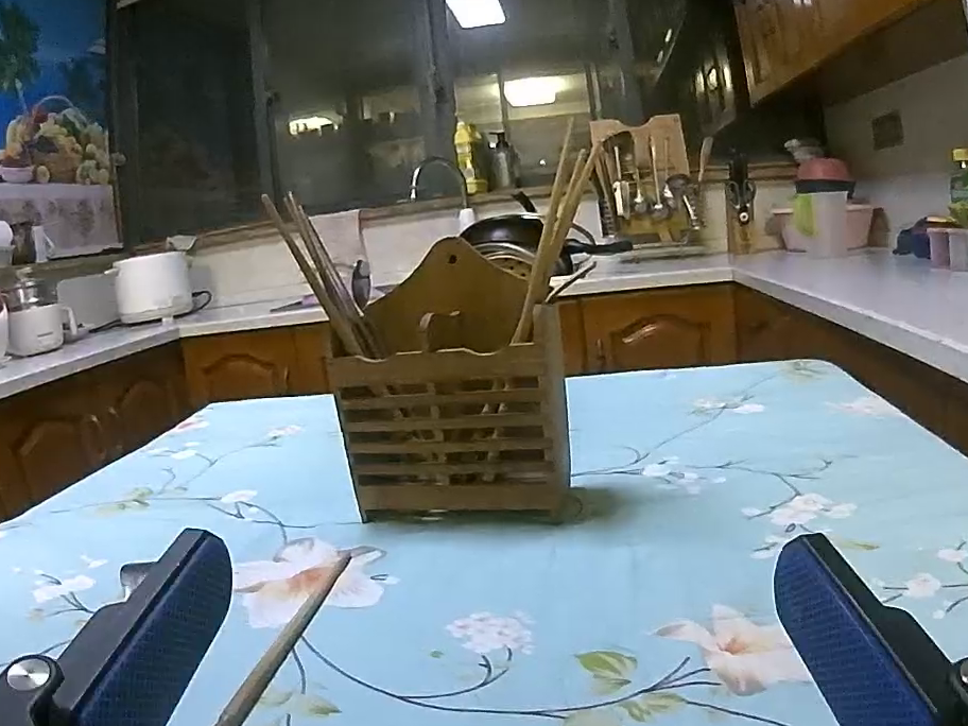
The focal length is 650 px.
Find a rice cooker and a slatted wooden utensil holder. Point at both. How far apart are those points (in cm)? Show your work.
Rice cooker: at (152, 284), depth: about 169.7 cm
Slatted wooden utensil holder: at (441, 429), depth: about 39.3 cm
Offset across the image: about 98.4 cm
Depth offset = 169.7 - 39.3 = 130.4 cm
Distance = sqrt(offset across the image^2 + depth offset^2) = sqrt(98.4^2 + 130.4^2) = 163.4 cm
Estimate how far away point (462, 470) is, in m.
0.395
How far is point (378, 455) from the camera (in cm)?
40.7
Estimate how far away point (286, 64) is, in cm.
201.7
